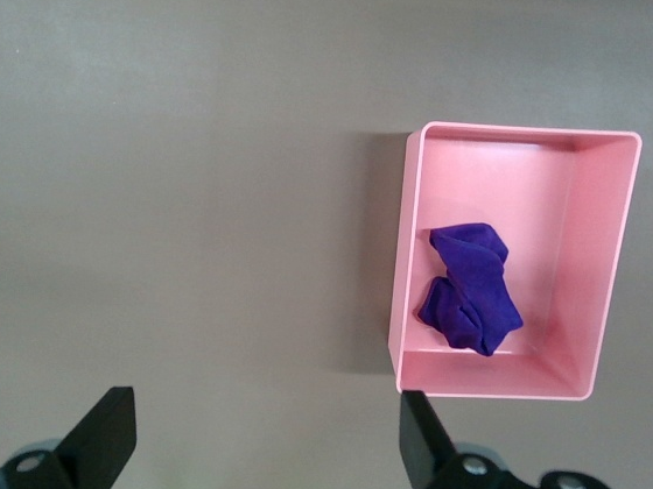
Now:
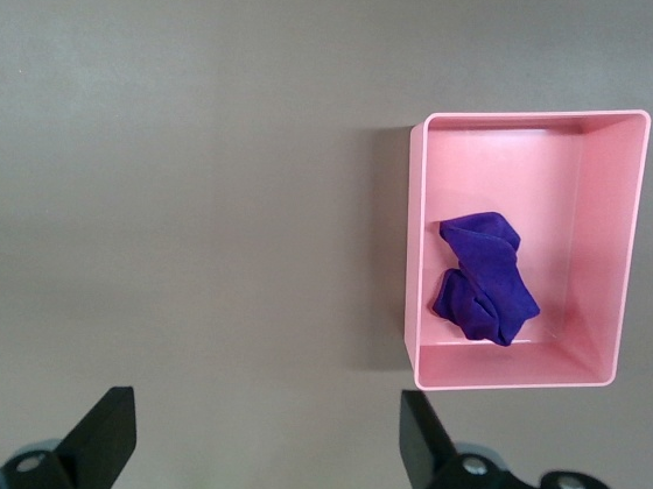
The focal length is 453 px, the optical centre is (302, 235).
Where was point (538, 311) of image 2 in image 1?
[521, 323]
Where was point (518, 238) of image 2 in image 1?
[506, 250]
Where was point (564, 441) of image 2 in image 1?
[539, 453]
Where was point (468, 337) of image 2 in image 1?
[451, 345]
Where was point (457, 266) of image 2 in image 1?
[445, 274]
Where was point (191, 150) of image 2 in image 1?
[187, 143]
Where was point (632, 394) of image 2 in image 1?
[607, 409]
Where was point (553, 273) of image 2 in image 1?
[538, 286]
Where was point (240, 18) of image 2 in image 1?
[245, 13]
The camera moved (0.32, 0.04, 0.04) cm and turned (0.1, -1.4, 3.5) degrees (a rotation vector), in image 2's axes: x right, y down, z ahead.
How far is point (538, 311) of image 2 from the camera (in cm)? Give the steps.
Match in image 1: (521, 323)
Lens distortion: small
With the camera's turn undone = (521, 323) rotated by (-0.1, 1.4, -3.5) degrees = (540, 311)
Parallax in x = 540 - 538 = 2 px, too small to triangulate
Estimated depth ≈ 54.7 cm
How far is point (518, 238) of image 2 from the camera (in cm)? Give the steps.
Match in image 1: (506, 250)
Lens distortion: small
With the camera's turn undone = (506, 250) rotated by (-0.1, 1.4, -3.5) degrees = (520, 238)
Parallax in x = 520 - 518 = 2 px, too small to triangulate
Estimated depth ≈ 58.4 cm
